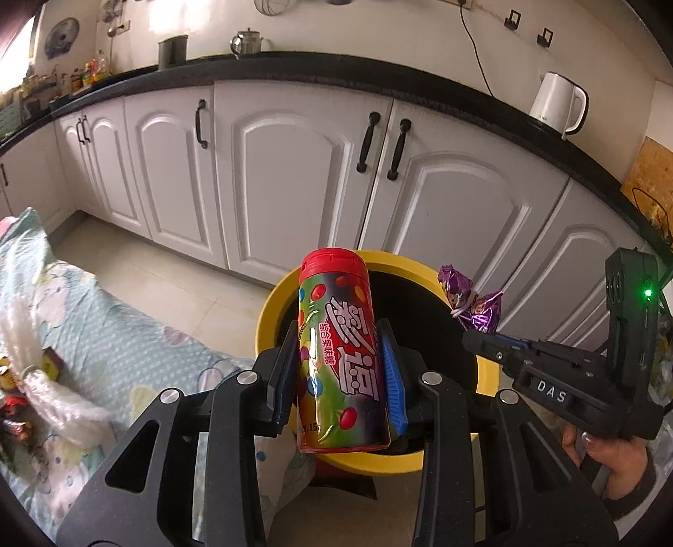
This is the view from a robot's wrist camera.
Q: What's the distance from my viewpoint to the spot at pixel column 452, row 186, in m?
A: Around 0.459 m
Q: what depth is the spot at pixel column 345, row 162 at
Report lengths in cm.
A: Around 49.3 cm
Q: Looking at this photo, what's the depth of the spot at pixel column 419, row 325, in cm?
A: Around 37.5 cm
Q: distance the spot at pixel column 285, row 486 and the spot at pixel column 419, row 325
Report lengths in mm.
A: Around 295 mm
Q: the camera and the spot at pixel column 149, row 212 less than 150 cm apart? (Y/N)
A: Y
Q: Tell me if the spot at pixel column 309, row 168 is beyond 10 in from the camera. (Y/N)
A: Y
